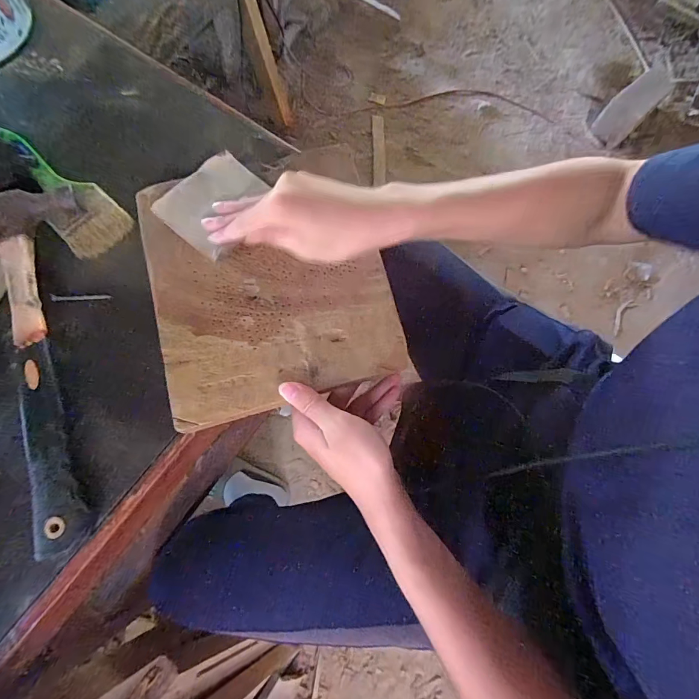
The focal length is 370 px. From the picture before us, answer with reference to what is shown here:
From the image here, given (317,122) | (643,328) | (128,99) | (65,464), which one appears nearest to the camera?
(65,464)

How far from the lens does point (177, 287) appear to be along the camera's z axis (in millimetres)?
353

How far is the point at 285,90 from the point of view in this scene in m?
1.20

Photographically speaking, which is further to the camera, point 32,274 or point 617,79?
point 617,79

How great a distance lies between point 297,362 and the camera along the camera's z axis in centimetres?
34.3

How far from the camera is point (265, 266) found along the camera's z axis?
0.37 m

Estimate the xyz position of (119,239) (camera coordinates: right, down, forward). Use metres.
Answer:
(-0.236, -0.113, 0.382)

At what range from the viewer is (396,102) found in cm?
135.1

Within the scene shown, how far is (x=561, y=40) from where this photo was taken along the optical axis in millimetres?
1446

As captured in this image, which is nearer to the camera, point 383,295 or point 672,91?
point 383,295

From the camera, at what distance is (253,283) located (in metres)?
0.36

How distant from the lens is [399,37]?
142.3 cm

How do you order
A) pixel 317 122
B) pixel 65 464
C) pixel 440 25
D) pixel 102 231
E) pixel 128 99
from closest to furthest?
pixel 65 464 < pixel 102 231 < pixel 128 99 < pixel 317 122 < pixel 440 25

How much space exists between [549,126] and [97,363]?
1577 mm

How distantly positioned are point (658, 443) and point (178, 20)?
4.039ft

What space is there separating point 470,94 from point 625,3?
2.491ft

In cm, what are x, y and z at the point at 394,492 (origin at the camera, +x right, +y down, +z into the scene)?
(3.6, 11.4, 29.8)

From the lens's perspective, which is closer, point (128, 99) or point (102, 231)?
point (102, 231)

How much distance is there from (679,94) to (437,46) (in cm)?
85.7

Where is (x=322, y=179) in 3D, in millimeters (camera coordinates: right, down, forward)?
(-25, -153, 336)

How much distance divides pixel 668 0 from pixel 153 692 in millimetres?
2416

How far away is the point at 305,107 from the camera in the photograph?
1253 mm

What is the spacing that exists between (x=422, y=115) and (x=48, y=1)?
1.16 metres
